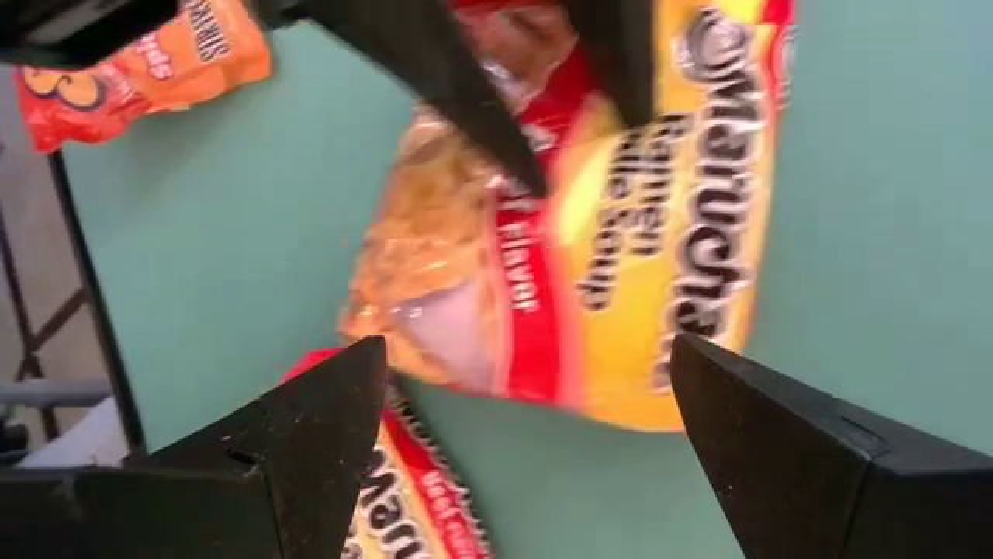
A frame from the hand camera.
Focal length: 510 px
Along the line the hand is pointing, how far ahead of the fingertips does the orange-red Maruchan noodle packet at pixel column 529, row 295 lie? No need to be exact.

About 3 centimetres along the axis.

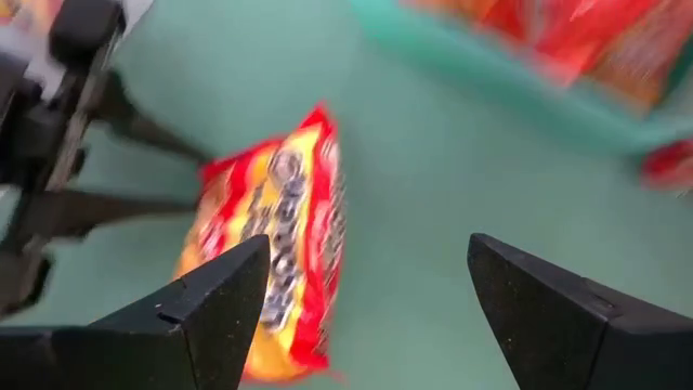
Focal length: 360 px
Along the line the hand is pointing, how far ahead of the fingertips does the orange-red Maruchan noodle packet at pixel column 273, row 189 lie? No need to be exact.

About 7 centimetres along the axis.

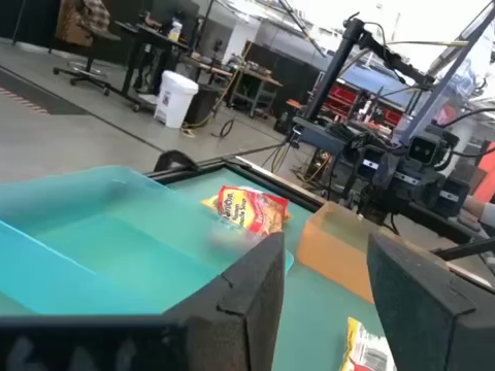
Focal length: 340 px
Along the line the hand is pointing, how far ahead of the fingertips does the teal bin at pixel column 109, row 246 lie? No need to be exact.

About 23 centimetres along the axis.

